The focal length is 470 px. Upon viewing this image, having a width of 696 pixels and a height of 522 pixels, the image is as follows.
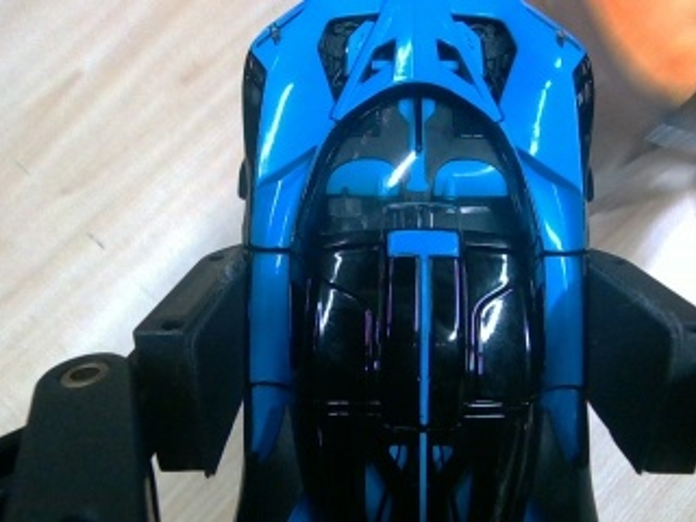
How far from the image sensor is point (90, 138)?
0.897ft

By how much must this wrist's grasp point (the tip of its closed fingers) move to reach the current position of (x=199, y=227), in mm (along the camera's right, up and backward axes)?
(-93, 26, -142)

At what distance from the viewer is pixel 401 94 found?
7.9cm

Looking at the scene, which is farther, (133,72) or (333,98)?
(133,72)

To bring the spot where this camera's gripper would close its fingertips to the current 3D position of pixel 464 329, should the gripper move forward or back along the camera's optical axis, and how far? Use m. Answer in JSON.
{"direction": "back", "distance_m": 0.038}

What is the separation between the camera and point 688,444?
68 mm

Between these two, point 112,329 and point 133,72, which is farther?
point 133,72

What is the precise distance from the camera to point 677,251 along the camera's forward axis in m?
0.226

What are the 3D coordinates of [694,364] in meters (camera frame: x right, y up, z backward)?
(0.049, -0.015, -0.065)

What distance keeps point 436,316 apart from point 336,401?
0.021 m

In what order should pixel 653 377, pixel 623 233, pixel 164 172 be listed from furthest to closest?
pixel 164 172, pixel 623 233, pixel 653 377

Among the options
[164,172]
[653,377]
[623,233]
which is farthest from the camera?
[164,172]

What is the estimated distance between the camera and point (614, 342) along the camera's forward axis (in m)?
0.077

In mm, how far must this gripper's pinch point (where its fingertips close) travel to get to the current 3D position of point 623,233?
172

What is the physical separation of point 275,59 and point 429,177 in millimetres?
33

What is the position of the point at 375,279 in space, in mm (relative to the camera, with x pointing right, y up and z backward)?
(4, -3, -77)

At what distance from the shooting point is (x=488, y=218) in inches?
3.05

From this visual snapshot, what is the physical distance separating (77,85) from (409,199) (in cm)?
28.0

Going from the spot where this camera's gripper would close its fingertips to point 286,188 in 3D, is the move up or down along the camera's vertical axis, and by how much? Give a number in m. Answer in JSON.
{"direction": "up", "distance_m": 0.020}

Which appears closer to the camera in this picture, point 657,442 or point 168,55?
point 657,442

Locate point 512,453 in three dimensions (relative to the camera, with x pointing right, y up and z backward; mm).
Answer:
(26, -31, -75)

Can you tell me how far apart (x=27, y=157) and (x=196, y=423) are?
10.79 inches

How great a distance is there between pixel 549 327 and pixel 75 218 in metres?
0.264

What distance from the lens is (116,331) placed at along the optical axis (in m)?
0.249

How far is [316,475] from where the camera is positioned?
78 mm

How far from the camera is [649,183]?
234mm
